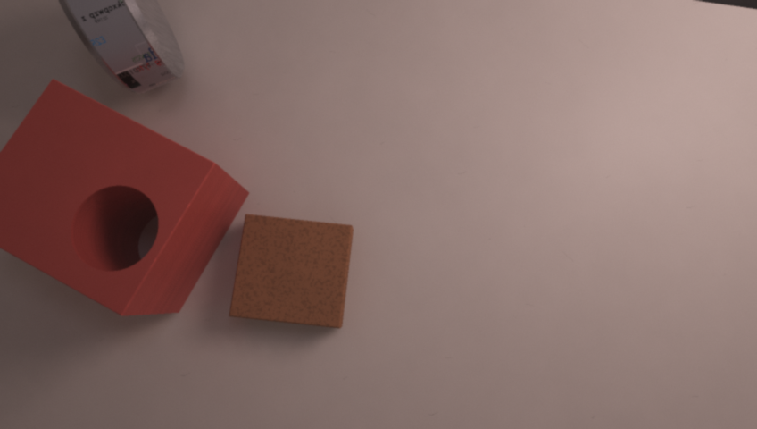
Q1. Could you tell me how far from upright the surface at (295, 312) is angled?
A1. About 90 deg.

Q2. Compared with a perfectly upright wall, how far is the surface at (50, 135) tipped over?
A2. About 90 deg.

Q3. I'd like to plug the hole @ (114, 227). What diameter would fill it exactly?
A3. About 4.4 centimeters.

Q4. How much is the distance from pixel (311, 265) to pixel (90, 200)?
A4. About 12.1 centimeters.

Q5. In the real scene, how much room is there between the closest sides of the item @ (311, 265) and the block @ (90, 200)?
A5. About 1.2 centimeters.

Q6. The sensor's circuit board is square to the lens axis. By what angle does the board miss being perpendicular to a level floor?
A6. About 79 deg.

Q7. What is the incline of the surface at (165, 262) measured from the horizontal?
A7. About 90 deg.

